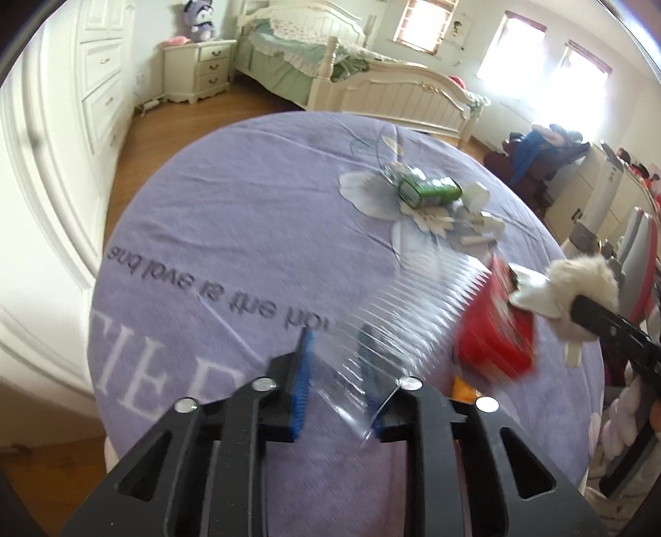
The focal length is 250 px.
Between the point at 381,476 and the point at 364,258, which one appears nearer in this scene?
the point at 381,476

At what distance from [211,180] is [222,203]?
0.104 ft

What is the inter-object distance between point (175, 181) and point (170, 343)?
0.454 feet

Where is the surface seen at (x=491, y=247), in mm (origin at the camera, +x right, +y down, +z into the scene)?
(174, -31, 238)

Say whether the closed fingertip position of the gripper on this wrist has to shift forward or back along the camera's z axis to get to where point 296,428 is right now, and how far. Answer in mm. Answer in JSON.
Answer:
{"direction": "back", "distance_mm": 64}

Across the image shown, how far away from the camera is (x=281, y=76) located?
137.1 cm

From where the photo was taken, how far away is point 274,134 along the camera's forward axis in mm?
250

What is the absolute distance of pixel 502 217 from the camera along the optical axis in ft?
0.94

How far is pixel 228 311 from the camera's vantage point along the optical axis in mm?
130

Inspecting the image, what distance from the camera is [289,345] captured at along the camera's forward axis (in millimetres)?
129

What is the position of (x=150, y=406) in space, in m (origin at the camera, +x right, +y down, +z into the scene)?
(-0.087, 0.062, 0.087)

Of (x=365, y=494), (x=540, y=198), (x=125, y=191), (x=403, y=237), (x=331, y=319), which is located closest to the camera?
(x=365, y=494)

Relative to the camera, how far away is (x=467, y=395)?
128 mm

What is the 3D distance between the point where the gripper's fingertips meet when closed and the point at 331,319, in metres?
0.02

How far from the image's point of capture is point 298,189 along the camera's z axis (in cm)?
20.7

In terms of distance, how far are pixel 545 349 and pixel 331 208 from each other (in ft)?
0.78

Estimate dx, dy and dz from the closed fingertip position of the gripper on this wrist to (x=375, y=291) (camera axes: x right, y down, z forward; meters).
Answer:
(0.029, -0.025, 0.035)

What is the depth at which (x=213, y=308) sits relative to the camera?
128 mm

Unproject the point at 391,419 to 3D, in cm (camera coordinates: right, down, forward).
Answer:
(1.8, 4.2, 6.6)

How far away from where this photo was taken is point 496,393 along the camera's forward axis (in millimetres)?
136

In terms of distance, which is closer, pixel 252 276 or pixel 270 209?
pixel 252 276

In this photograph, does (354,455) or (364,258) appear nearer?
(354,455)

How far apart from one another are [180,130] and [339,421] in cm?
192.0

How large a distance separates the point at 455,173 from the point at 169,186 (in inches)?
14.11

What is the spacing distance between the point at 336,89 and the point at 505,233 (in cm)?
137.6

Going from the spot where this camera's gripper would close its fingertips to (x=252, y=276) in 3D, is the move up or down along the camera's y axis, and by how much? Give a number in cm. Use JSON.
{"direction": "up", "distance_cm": 3.4}

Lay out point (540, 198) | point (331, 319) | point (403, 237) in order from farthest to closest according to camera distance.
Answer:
point (540, 198) → point (403, 237) → point (331, 319)
